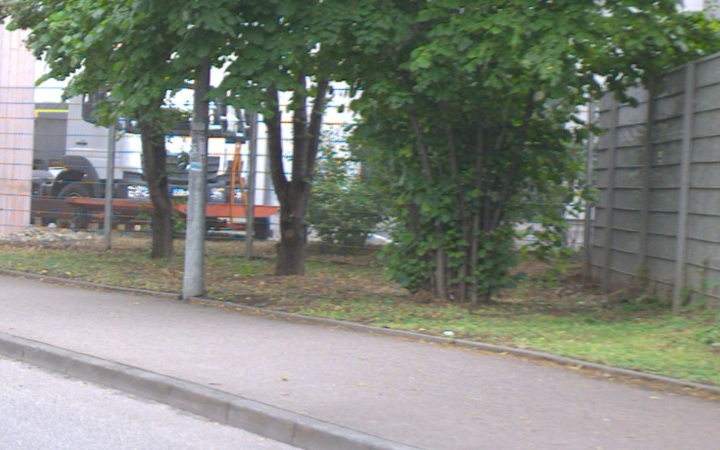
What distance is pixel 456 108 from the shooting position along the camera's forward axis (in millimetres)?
23565

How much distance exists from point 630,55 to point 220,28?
4.62 meters

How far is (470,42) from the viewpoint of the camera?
2102 cm

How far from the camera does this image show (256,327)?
20.4 m

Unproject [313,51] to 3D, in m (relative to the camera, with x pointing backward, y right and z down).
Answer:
(-21.75, -0.39, -1.42)

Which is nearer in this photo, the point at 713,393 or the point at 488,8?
the point at 713,393

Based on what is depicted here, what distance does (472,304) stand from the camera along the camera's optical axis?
77.3ft

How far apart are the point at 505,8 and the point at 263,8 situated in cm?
211

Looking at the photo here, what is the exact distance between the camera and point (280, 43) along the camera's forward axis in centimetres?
2167

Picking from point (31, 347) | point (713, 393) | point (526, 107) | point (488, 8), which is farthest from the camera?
point (526, 107)

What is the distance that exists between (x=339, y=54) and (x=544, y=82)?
91.2 inches

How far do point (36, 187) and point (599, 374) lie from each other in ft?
69.3

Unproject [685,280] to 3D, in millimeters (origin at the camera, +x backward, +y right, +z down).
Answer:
(-23026, 2812, 482)

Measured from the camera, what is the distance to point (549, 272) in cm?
2894

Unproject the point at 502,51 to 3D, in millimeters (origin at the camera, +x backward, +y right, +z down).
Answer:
(-20933, 1129, -1369)

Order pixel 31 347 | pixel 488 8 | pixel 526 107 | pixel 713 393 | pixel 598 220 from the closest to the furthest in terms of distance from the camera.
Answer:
pixel 713 393 → pixel 31 347 → pixel 488 8 → pixel 526 107 → pixel 598 220

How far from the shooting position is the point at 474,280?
23.6m

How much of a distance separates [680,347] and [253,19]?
15.7 feet

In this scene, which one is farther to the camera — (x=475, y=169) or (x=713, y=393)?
(x=475, y=169)

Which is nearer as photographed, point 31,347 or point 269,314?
point 31,347

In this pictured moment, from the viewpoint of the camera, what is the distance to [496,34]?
20.9 meters

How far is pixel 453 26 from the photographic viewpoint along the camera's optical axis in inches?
873

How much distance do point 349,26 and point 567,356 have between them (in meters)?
5.06
